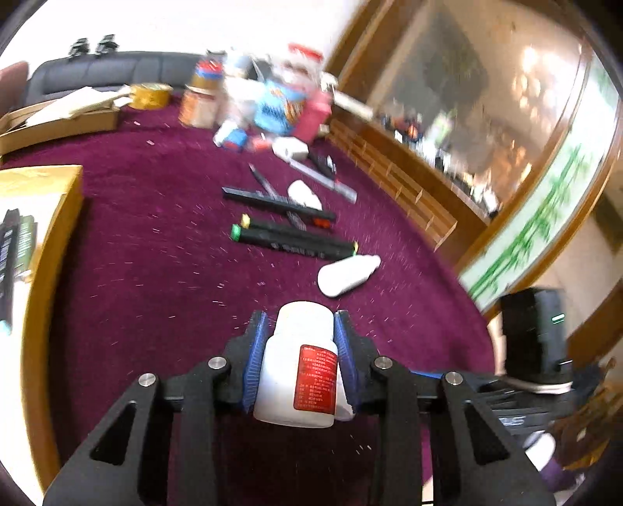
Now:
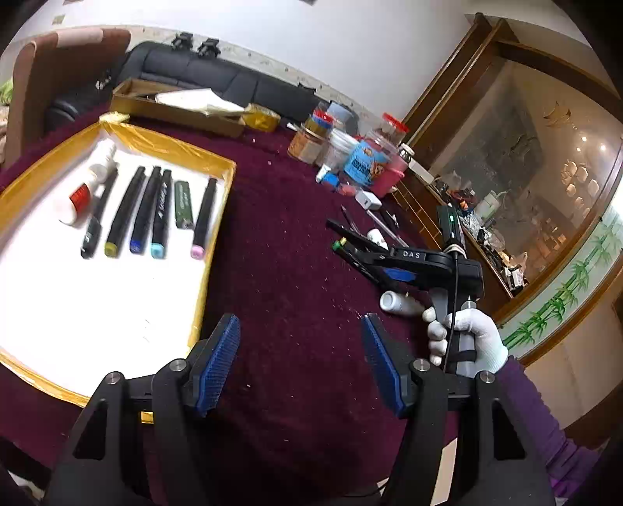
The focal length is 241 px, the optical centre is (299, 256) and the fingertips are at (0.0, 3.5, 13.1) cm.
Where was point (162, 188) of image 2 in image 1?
[6, 239]
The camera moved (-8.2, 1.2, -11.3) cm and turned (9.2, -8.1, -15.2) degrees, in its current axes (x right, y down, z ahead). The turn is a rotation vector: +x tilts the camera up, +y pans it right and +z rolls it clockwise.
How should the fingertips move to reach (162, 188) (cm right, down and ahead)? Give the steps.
Match in image 1: (6, 239)
Lens distortion: too large to triangulate
Depth by eye ≈ 24.1 cm
Right of the camera ≈ -16.1 cm
Down from the camera ≈ -7.9 cm
From the fingertips = (right, down, depth) − fingertips = (-16.1, -7.9, 24.1) − (0.0, 3.5, 13.1) = (-16.1, -11.4, 11.0) cm
Between the fingers? no
